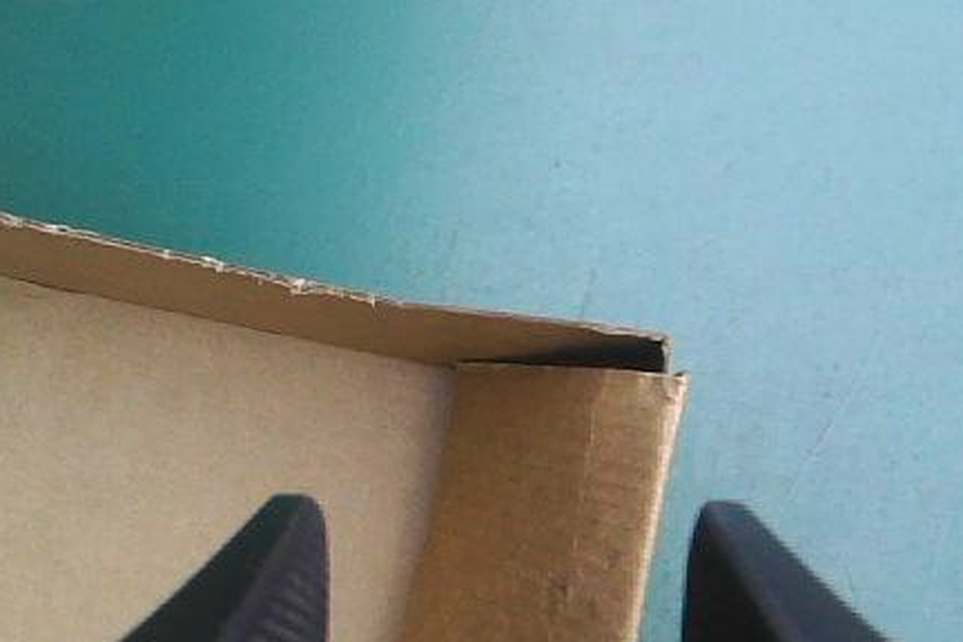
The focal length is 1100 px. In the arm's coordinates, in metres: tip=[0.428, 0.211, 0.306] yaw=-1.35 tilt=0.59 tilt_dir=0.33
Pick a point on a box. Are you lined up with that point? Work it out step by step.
Box: at (36, 415)
Where the gripper would land: (536, 556)
Error right in the picture: about -0.147 m
Error up in the picture: about 0.036 m
Picture right, in the arm's axes = (cos(yaw), sin(yaw)) = (cos(-1.35), sin(-1.35)) = (0.219, -0.976)
Picture up, in the arm's axes = (-sin(yaw), cos(yaw)) = (0.976, 0.219)
Move = error right * picture right + error up * picture up = -0.147 * (0.219, -0.976) + 0.036 * (0.976, 0.219) = (0.003, 0.151) m
New position = tip + move = (0.428, 0.211) + (0.003, 0.151) = (0.431, 0.362) m
Distance to move = sqrt(0.003^2 + 0.151^2) = 0.151 m
Lined up (within 0.02 m)? 0.151 >= 0.02, so no
